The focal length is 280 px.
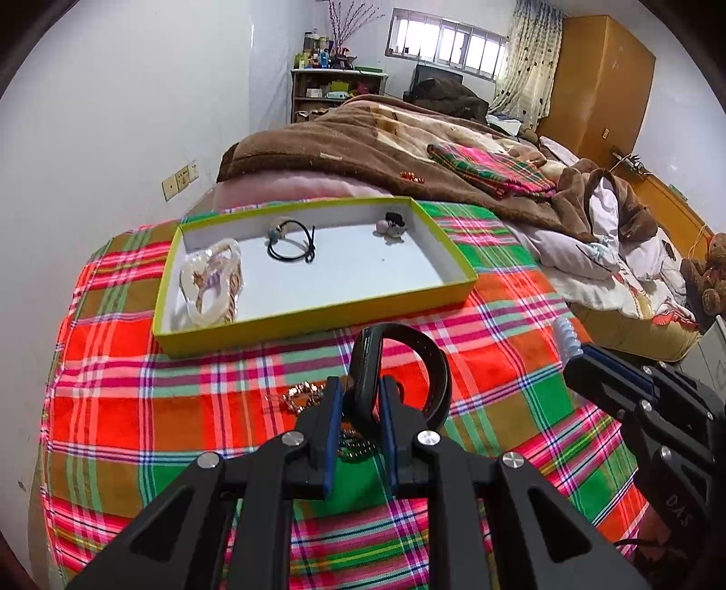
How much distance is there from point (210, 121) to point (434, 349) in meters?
1.46

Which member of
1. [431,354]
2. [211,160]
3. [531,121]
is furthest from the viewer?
[531,121]

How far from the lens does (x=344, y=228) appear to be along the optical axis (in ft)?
1.03

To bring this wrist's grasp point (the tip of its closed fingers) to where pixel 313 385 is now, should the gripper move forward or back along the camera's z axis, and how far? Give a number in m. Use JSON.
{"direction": "forward", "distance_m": 0.061}

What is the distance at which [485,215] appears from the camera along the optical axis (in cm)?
39.6

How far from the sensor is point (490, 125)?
176.4cm

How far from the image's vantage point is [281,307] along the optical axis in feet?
0.76

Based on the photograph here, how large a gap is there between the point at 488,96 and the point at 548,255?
7.552ft

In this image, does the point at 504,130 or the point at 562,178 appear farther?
the point at 504,130

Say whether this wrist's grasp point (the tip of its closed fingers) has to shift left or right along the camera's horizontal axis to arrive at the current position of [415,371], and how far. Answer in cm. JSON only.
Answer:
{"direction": "right", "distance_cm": 4.4}

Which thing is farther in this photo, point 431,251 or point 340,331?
point 431,251

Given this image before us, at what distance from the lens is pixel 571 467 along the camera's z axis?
0.511 feet

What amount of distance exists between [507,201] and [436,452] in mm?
663

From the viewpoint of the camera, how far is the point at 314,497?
0.07 metres

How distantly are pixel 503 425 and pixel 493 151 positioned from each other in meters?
1.15

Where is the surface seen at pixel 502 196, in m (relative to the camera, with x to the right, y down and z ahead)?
(0.345, -0.278, 0.564)

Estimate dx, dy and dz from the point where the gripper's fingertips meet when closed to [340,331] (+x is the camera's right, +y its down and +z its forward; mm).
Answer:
(-14, -19, 93)

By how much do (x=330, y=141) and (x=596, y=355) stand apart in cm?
56.0

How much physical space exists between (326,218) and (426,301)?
156 millimetres

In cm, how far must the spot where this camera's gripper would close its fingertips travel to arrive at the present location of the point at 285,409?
7.5

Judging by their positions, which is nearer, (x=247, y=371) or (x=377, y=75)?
(x=247, y=371)

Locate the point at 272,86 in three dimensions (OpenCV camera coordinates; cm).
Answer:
(-58.6, -152.5, 136.1)

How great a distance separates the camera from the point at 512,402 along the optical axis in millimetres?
196

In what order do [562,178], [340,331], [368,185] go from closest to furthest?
[340,331]
[368,185]
[562,178]

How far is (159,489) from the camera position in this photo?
0.12 m

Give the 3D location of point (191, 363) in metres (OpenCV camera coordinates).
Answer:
(-0.129, 0.039, 0.186)

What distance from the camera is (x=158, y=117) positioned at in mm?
648
